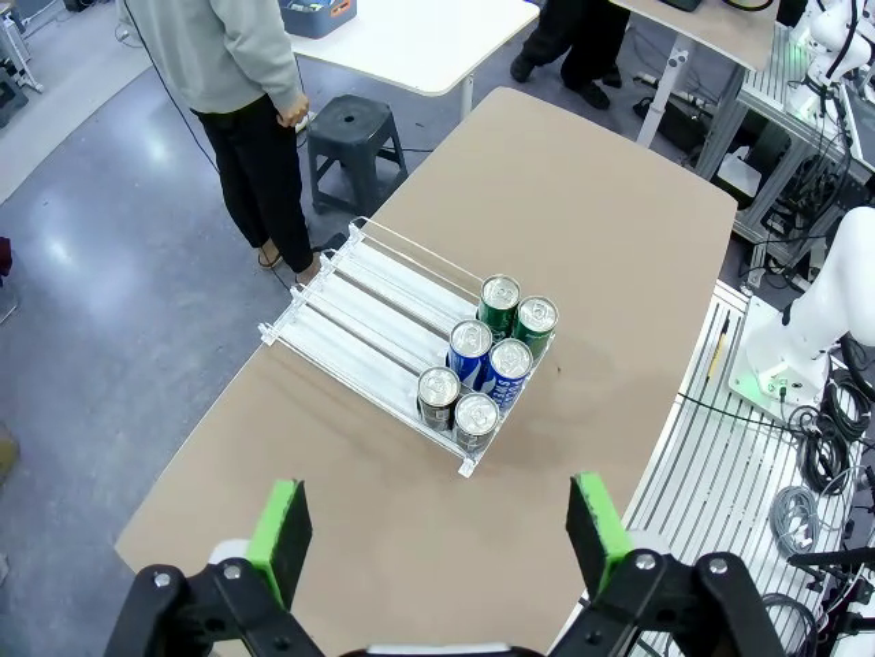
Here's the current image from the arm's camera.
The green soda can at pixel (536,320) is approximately 2 inches in width.
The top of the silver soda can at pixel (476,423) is 5 inches above the table.
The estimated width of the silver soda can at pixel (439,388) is 2 inches.
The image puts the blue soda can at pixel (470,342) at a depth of 23 inches.
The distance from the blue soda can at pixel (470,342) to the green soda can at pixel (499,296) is 3 inches.
